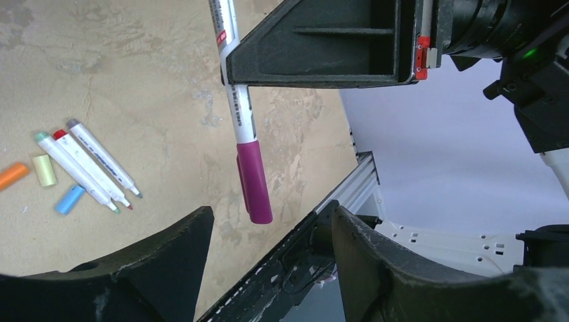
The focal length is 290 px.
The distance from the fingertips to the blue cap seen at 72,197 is 10.4 inches.
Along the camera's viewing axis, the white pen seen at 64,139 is 11.5 inches out.
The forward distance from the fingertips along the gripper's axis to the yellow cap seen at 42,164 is 4.2 inches.
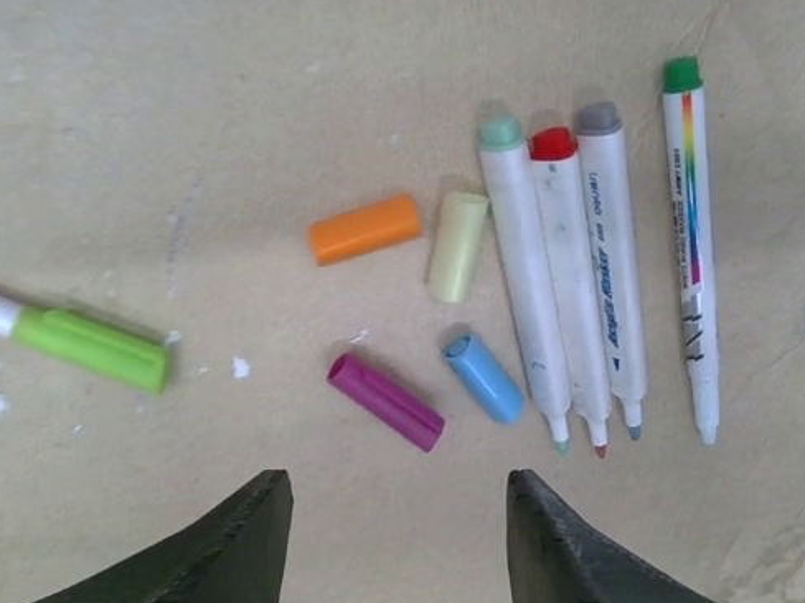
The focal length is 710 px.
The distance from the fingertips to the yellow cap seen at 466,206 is 3.3 inches.
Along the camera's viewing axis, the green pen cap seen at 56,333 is 7.5 inches out.
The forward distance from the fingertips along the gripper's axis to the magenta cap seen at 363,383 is 2.3 inches.
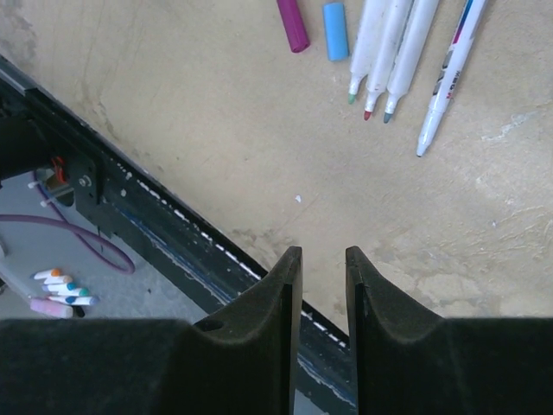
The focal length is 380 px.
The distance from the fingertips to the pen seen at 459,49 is 4.9 inches.
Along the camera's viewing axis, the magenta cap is 8.9 inches out.
